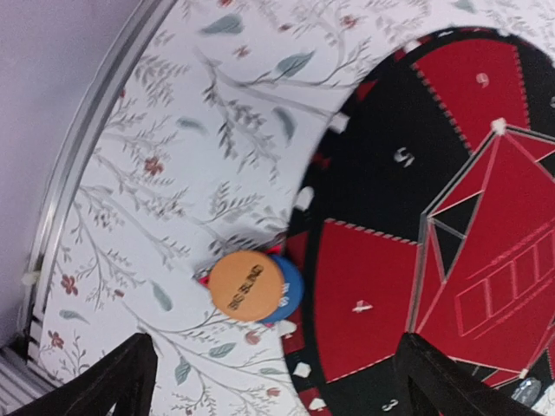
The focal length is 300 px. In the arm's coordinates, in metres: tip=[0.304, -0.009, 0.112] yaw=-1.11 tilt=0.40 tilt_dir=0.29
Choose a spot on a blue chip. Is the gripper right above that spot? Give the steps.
Blue chip: pixel (293, 289)
Where the gripper would land: (266, 278)
Error right in the image ~ 0.018 m
Error up in the image ~ -0.010 m
Image right, in the arm's axes = (cos(yaw), sin(yaw)) = (cos(-1.11), sin(-1.11)) = (0.445, -0.896)
Image up, in the arm's axes = (-sin(yaw), cos(yaw)) = (0.896, 0.445)
Move = error right * image right + error up * image up = 0.018 * (0.445, -0.896) + (-0.010) * (0.896, 0.445) = (-0.001, -0.021) m
New position = tip + move = (0.304, -0.009) + (-0.001, -0.021) = (0.303, -0.030) m
Distance to move = sqrt((-0.001)**2 + (-0.021)**2) = 0.021 m
Lined up (within 0.02 m)? 0.021 >= 0.02, so no
